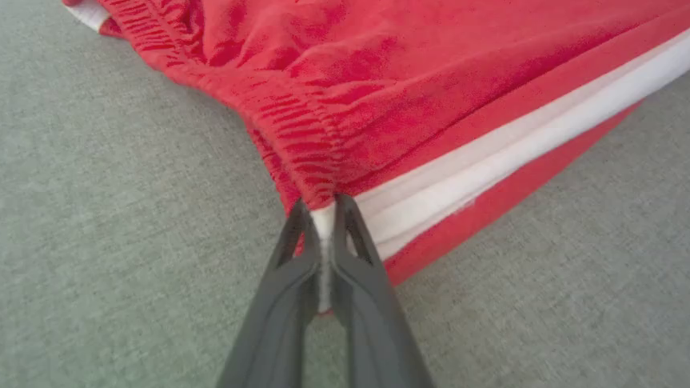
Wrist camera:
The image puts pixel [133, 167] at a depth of 14 cm.
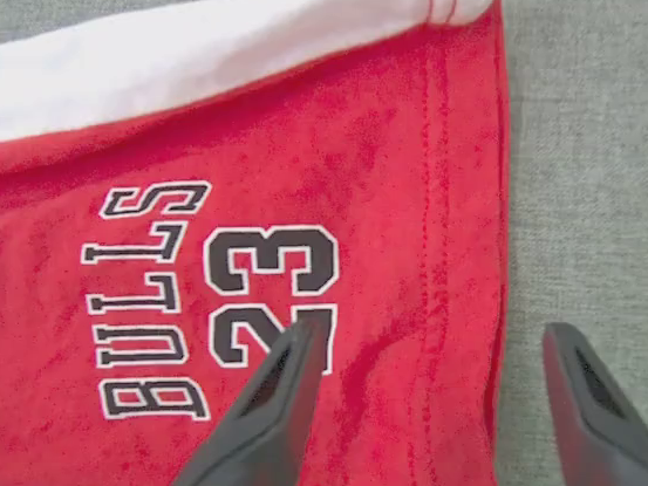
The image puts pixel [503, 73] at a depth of 15 cm.
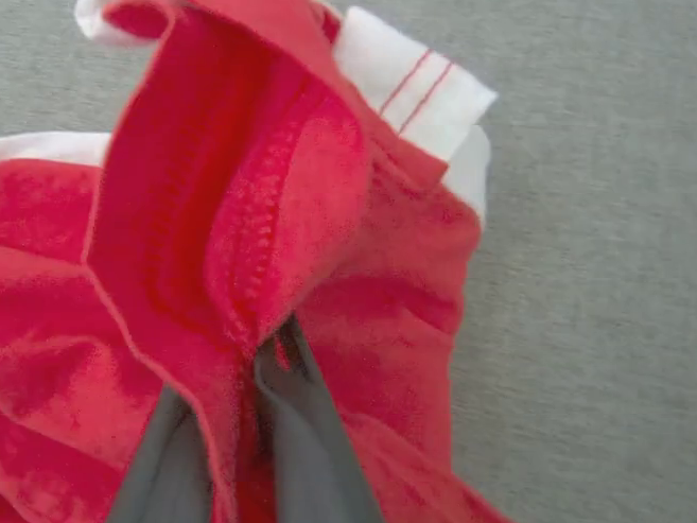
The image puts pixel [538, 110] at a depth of 20 cm.
